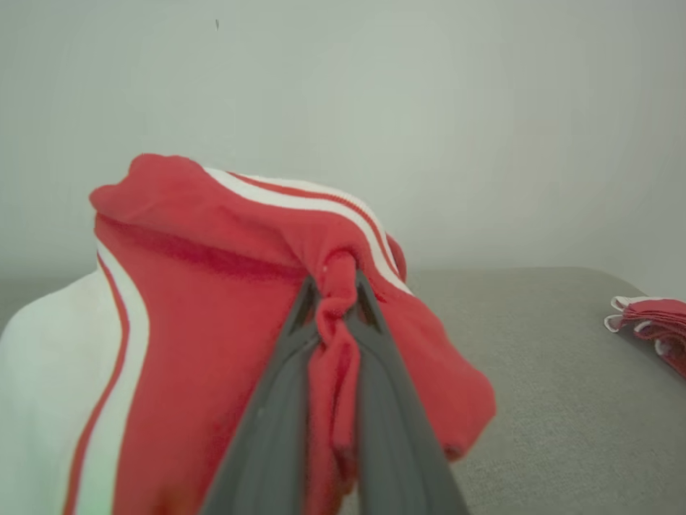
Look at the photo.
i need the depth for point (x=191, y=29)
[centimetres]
37.7 cm.
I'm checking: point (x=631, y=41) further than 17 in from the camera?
Yes.
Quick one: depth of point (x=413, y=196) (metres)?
0.566 m.
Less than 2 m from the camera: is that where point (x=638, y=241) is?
Yes.
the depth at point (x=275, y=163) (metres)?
0.475 m.
